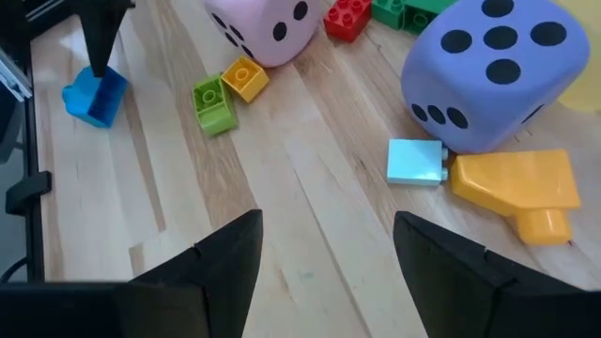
**From which side should air be blown at the purple die at (498, 56) to move it toward the photo's middle, right or left?
1) left 2) right**
2) right

**If every pixel's y were replaced by height minus y, which side would the purple die at (498, 56) land on, left or right?
1) right 2) left**
1) right

**If the small light-blue block at (416, 155) slid a bit leftward in the camera's view, would the room between it and the gripper become larger or smaller?
1) smaller 2) larger**
1) smaller

**If the picture were rotated 270 degrees clockwise, would the yellow block at (518, 183) appear below or above the pink die at (268, 26)?
1) above 2) below**
1) above

**Is the claim 'the purple die at (498, 56) is nearer the camera than the red block at (347, 18)' false?
1) yes 2) no**
2) no

**To stop the pink die at (268, 26) from being pushed sideways into the yellow block at (518, 183), which side of the pink die at (268, 26) should a stopper go on, right or left, as the camera sees it?
1) right 2) left**
1) right

